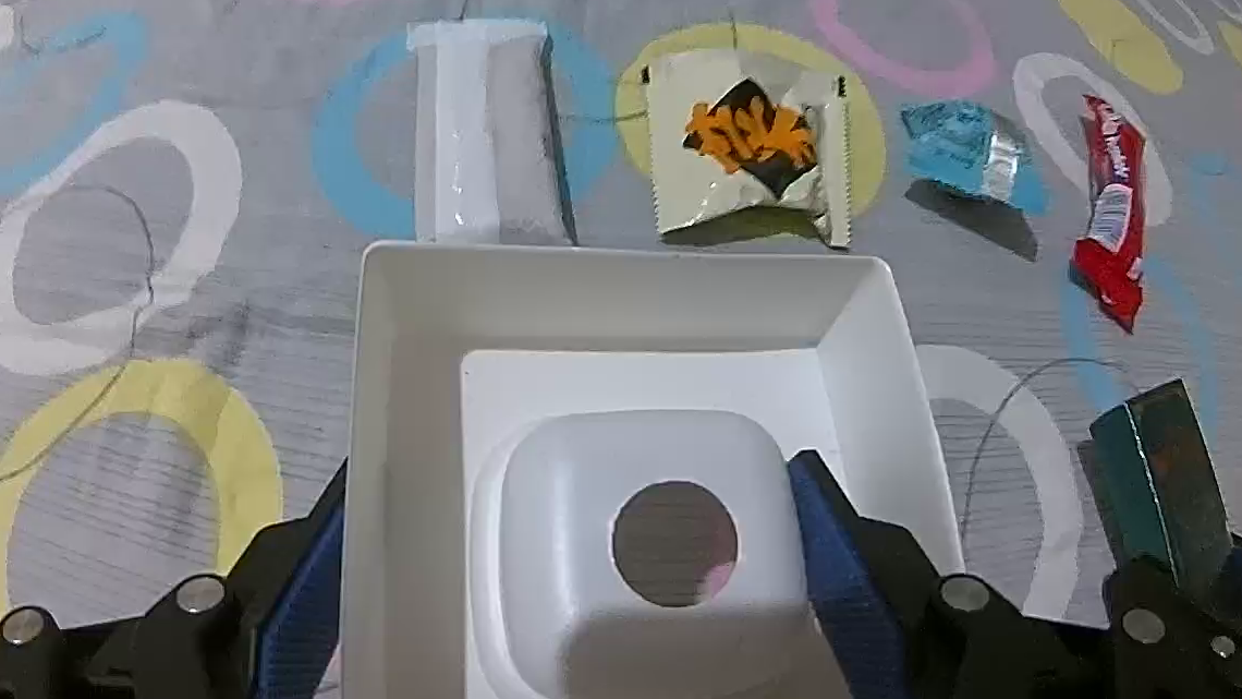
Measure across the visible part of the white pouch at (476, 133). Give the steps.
Real size ≈ 4.0 cm
Edges: (415, 136), (551, 131)
Size in the image = sqrt((551 - 415)^2 + (136 - 131)^2) = 136 px
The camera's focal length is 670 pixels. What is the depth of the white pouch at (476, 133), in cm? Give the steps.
Distance = focal length * real size / size in the image = 670 * 4.0 / 136 = 19.7 cm
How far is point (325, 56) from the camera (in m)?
0.222
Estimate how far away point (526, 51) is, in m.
0.212
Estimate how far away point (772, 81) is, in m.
0.218
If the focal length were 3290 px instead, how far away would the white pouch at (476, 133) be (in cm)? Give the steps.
Distance = focal length * real size / size in the image = 3290 * 4.0 / 136 = 96.8 cm
